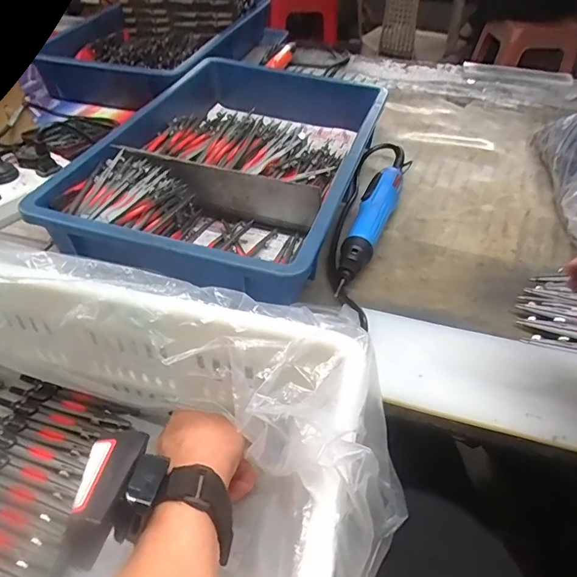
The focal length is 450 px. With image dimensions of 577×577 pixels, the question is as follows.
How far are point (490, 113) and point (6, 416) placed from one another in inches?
33.32

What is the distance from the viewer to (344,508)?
215 millimetres

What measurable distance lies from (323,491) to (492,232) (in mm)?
434

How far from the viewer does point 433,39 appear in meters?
2.215

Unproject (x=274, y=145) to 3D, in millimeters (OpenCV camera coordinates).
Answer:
(-17, -167, 528)

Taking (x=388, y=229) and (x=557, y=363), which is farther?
(x=388, y=229)

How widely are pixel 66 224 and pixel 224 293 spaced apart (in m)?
0.195

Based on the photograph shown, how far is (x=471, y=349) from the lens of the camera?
40.4cm

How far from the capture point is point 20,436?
1.271 ft

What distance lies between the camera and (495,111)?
81.9 cm

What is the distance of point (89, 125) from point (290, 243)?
0.410 m

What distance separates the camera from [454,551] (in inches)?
15.43

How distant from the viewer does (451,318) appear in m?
0.443

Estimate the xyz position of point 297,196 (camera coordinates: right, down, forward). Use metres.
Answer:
(0.009, -0.099, 0.483)

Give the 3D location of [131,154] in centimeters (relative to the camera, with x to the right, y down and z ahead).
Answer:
(-17.5, -15.0, 50.6)

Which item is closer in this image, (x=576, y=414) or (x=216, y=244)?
(x=576, y=414)

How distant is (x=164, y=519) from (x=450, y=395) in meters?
0.241

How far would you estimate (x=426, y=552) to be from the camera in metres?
0.393

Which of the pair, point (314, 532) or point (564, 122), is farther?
point (564, 122)

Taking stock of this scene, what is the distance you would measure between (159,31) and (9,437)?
866 millimetres

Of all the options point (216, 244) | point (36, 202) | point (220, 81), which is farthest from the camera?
point (220, 81)

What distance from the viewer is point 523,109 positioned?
79.1cm

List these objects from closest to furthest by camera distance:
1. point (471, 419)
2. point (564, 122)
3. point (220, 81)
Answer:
point (471, 419)
point (564, 122)
point (220, 81)
